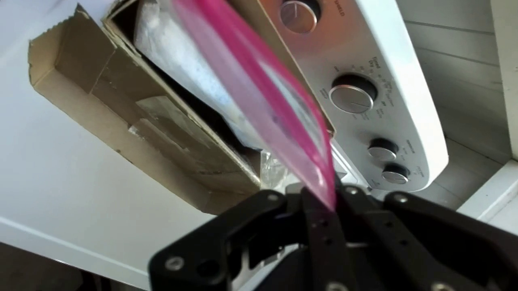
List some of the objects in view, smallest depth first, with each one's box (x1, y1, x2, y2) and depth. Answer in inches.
- cardboard box: [28, 1, 260, 214], 10.0 in
- white dryer: [259, 0, 448, 192], 15.6 in

